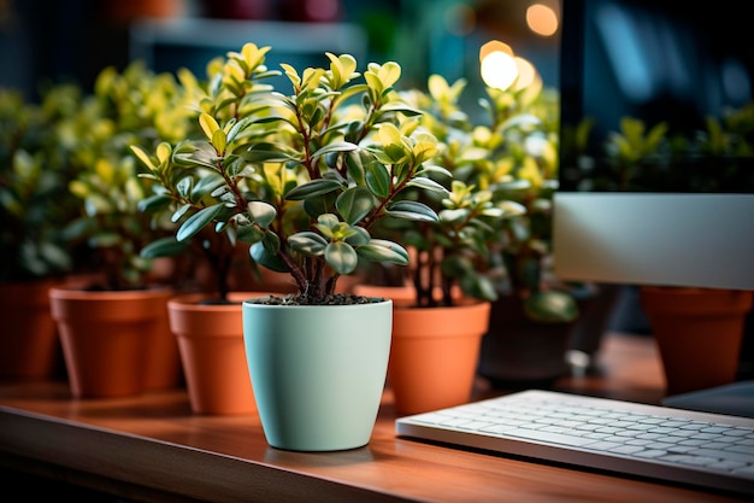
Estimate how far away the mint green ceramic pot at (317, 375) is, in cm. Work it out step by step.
Endpoints: (317, 304), (317, 451)
True size ≈ 12.5 cm
Size in pixels = 451 - 304 = 147 px
Focal length ≈ 1010 px
Depth = focal length × true size / size in pixels = 1010 × 12.5 / 147 = 85.9 cm
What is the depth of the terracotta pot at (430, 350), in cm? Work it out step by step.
Endpoints: (354, 287), (469, 399)
True size ≈ 16.6 cm
Size in pixels = √((469 - 354)² + (399 - 287)²) = 161 px
Depth = focal length × true size / size in pixels = 1010 × 16.6 / 161 = 104.1 cm
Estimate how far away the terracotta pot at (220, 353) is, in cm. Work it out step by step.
Endpoints: (230, 292), (230, 415)
True size ≈ 12.9 cm
Size in pixels = 415 - 292 = 123 px
Depth = focal length × true size / size in pixels = 1010 × 12.9 / 123 = 105.9 cm
